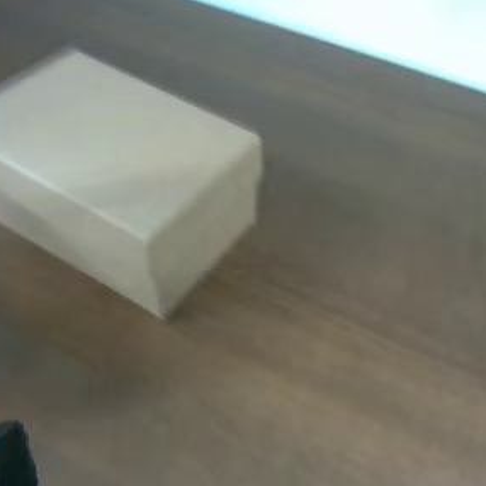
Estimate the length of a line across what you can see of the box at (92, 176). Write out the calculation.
Physical span ≈ 15.8 cm
Edges: (49, 250), (147, 84)
Span in pixels = √((147 − 49)² + (250 − 84)²) = 193 px
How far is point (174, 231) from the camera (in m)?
0.38
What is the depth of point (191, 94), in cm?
63.1
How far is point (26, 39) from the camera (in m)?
0.67
